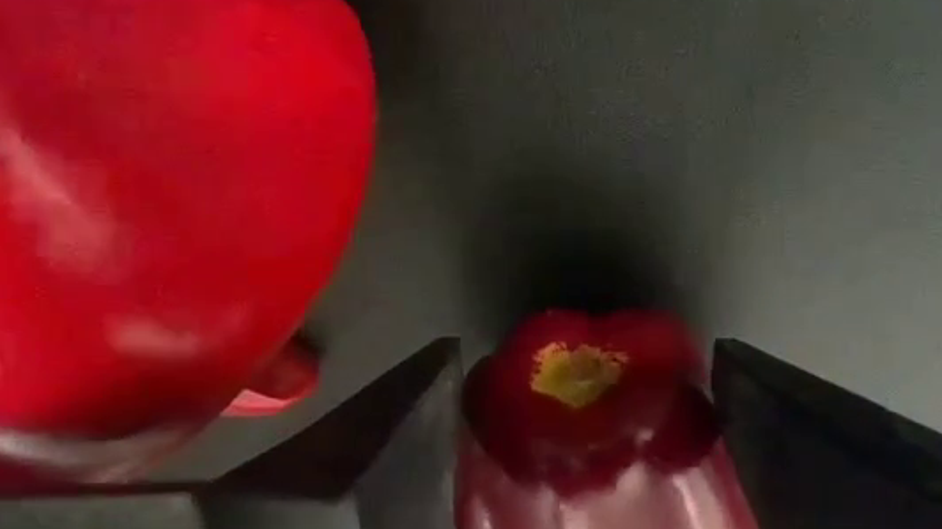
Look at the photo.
The distance separating the pink-red pepper at (142, 176) from the fingertips is 7.9 cm.
